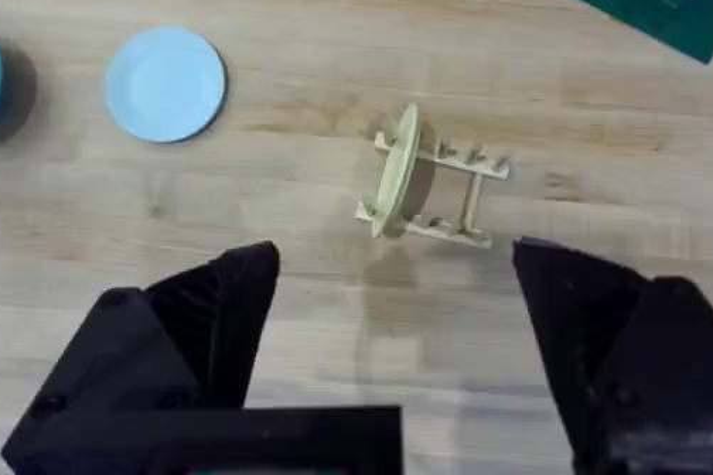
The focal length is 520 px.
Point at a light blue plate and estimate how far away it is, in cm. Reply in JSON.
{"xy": [164, 74], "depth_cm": 49.9}
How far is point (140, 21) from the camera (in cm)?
51.1
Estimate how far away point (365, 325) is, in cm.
47.4
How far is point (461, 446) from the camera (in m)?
0.46
